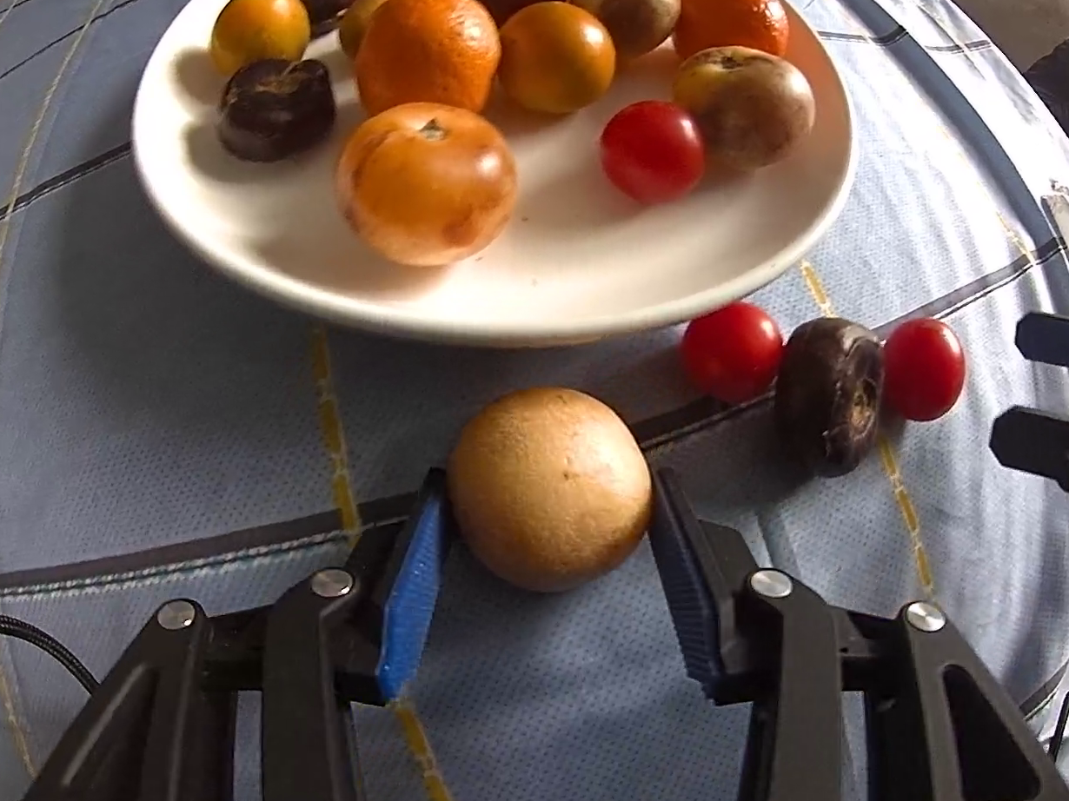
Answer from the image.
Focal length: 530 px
If only the left half of the picture were blacked out, would the dark wrinkled fruit seen at (829, 368) be mostly blacked out too?
(a) yes
(b) no
Answer:
b
For the longest reach from an image edge to the dark wrinkled fruit seen at (829, 368), should the arm enter from the right or left edge?
(a) right
(b) left
Answer:
b
If the small red tomato seen at (926, 364) and the pale tan round fruit seen at (549, 486) were packed into a tray keeping their left-to-right order from the photo, which end would the small red tomato seen at (926, 364) go in, left or right?
(a) right
(b) left
Answer:
a
If this image loads line by line from the top down, which of the small red tomato seen at (926, 364) or the pale tan round fruit seen at (549, 486) appears on screen first?
(a) the small red tomato
(b) the pale tan round fruit
Answer:
a
To approach the small red tomato seen at (926, 364) from the side away from the pale tan round fruit seen at (549, 486), do I come in from the left or right, in the camera view?
(a) right
(b) left
Answer:
a
